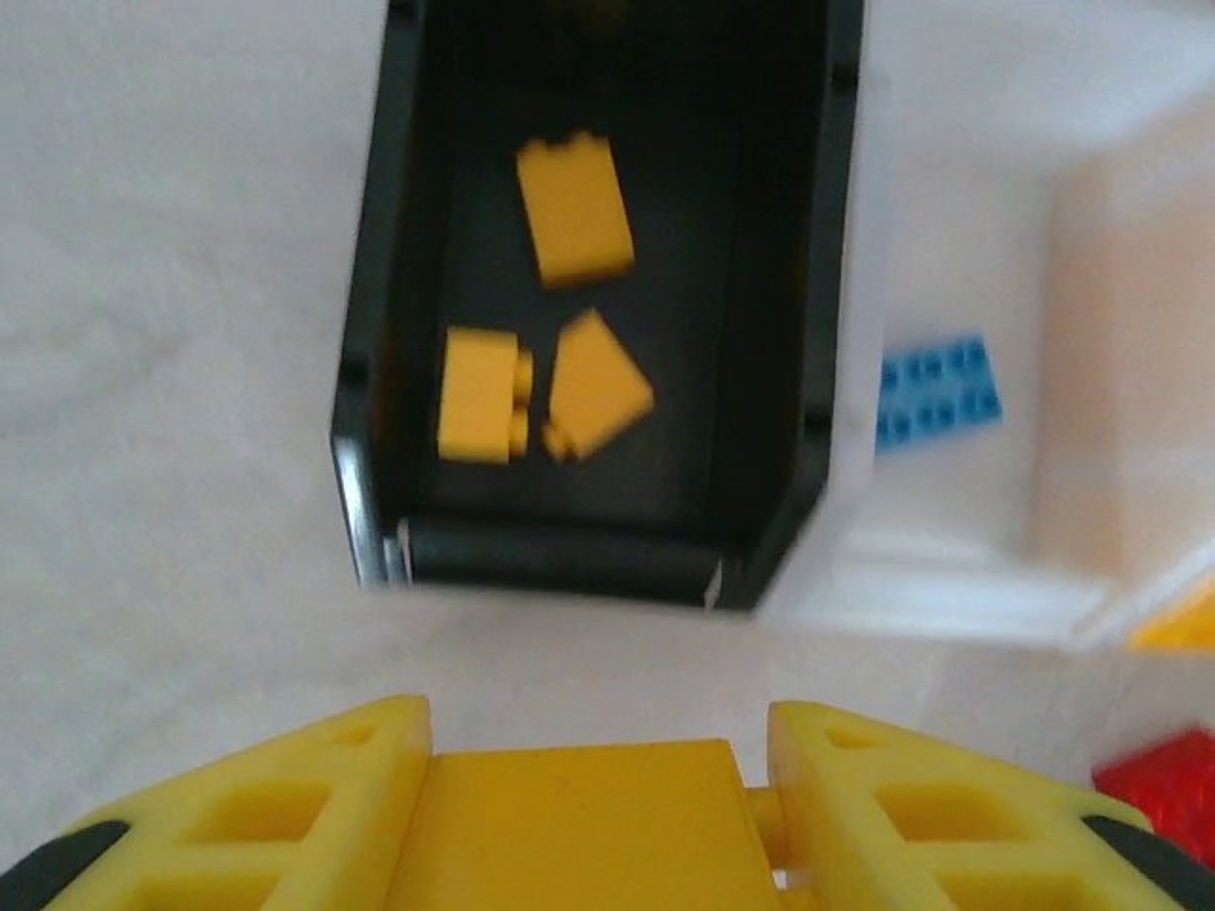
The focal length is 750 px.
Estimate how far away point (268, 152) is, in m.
0.253
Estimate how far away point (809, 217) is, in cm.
19.0
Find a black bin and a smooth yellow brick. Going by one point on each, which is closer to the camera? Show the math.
Black bin: at (762, 287), depth ≈ 22.2 cm
Smooth yellow brick: at (572, 837), depth ≈ 8.2 cm
Depths: 8.2 < 22.2
Closer to the camera: smooth yellow brick
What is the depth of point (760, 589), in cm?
21.8
